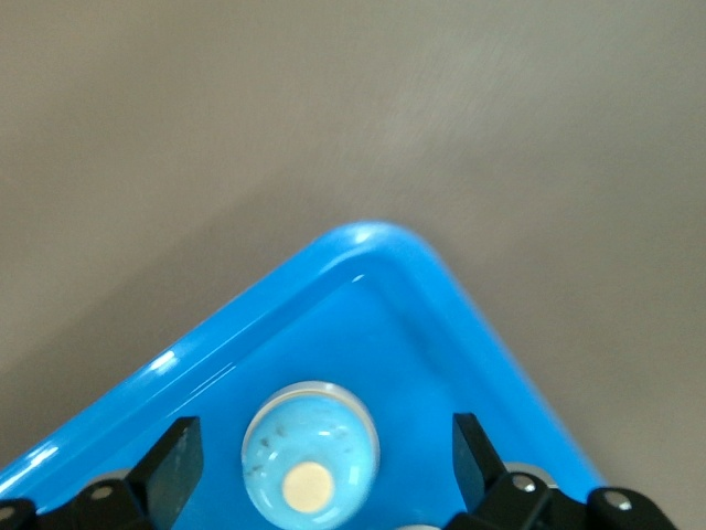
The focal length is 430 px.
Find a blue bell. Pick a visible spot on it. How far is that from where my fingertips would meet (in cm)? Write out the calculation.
Where the fingertips would meet: pixel (327, 422), depth ≈ 16.4 cm
Blue bell: pixel (311, 453), depth ≈ 18.2 cm
Ahead = object depth - fingertip depth = 18.2 - 16.4 = 1.8 cm
Right of the fingertips ≈ -0.8 cm
Down from the fingertips ≈ 2.0 cm
Total distance = √(ahead² + right² + down²) = √(1.8² + (-0.8)² + 2.0²) = 2.8 cm
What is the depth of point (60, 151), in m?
0.216
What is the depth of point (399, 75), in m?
0.225
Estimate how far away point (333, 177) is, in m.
0.222
